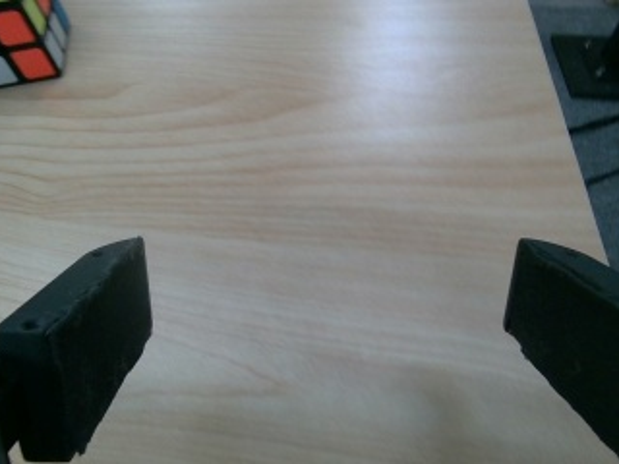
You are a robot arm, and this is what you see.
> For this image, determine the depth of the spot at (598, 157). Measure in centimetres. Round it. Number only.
127
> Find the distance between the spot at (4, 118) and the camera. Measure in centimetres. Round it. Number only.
19
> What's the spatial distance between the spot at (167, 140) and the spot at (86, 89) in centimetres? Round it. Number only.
6
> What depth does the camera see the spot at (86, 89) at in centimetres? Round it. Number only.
21
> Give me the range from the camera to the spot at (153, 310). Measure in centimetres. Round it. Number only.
14
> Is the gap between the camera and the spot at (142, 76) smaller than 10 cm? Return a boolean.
false
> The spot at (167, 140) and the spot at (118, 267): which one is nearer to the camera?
spot at (118, 267)
